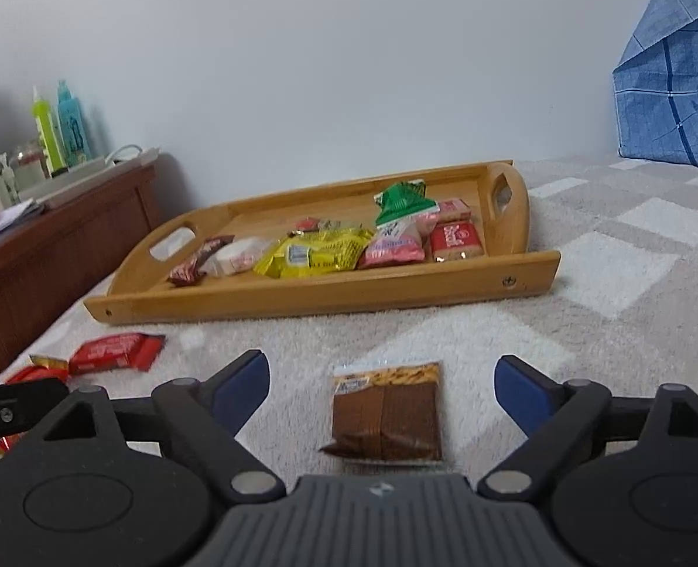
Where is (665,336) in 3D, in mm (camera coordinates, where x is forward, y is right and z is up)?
(188, 168, -32)

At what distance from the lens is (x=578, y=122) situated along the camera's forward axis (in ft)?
1.990

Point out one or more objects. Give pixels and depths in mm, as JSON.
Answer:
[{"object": "wooden tray", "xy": [330, 291], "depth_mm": 278}, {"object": "brown biscuit packet", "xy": [386, 412], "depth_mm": 187}]

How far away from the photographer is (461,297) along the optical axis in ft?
0.851

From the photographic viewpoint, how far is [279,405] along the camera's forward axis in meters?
0.227

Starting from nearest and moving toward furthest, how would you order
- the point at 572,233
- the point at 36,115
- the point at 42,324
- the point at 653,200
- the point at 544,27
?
the point at 572,233 < the point at 653,200 < the point at 42,324 < the point at 544,27 < the point at 36,115

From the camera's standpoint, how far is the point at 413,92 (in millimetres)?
645

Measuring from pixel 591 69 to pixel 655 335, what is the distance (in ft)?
1.860

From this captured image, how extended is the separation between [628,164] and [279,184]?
22.55 inches

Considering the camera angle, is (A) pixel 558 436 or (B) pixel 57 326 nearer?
(A) pixel 558 436

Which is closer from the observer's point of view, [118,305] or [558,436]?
[558,436]

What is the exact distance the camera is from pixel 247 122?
72.2 cm

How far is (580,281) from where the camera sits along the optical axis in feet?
0.828

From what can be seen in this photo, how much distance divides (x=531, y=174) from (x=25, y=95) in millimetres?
1110

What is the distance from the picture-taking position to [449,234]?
1.049 feet

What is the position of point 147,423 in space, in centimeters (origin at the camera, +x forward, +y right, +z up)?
(8.6, -4.5, -3.1)

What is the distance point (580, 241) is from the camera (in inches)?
11.83

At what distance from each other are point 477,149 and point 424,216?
41.0 centimetres
